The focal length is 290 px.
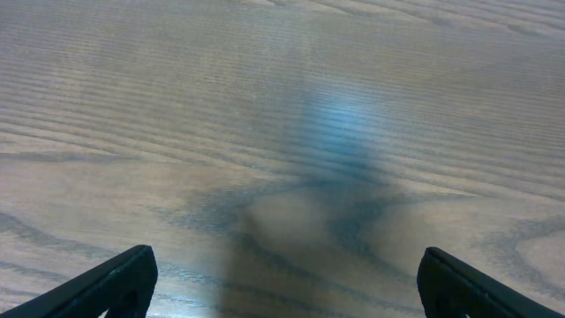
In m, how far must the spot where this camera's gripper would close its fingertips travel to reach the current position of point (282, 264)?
0.10

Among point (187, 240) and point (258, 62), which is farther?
point (258, 62)

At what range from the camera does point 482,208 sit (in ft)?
0.68

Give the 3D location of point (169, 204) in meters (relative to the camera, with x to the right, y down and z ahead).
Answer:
(-0.080, 0.031, 0.200)

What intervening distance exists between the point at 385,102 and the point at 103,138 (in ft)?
0.75

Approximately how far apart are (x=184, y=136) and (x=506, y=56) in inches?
11.93

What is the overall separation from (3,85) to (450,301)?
0.33m

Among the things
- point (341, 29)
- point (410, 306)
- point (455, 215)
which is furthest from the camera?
point (341, 29)

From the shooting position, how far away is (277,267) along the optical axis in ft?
0.61

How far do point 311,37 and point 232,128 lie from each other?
0.393 feet

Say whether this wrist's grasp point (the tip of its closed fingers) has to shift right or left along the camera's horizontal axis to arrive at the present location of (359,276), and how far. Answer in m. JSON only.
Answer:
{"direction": "right", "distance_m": 0.050}

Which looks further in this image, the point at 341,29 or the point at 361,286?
the point at 341,29

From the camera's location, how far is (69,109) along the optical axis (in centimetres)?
22.8

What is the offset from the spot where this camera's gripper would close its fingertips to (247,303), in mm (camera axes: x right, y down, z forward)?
(-22, 55, 82)

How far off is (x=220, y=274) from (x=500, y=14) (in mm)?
364

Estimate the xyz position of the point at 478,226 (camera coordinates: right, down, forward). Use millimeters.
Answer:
(139, 48, 203)

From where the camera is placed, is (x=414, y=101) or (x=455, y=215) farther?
(x=414, y=101)

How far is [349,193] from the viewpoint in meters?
0.21

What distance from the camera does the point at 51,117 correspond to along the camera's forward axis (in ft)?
0.74

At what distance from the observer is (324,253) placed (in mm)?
191

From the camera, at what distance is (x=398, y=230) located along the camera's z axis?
0.653ft

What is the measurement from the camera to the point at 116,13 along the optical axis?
0.27 m

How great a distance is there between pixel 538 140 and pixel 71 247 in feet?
1.18

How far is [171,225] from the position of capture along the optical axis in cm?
19.4

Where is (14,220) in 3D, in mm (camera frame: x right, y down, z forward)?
(-182, 41, 192)

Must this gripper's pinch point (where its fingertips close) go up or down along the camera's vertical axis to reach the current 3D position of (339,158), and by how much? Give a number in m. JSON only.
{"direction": "up", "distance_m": 0.035}

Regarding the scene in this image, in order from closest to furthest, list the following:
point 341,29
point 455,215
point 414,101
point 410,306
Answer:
point 410,306
point 455,215
point 414,101
point 341,29
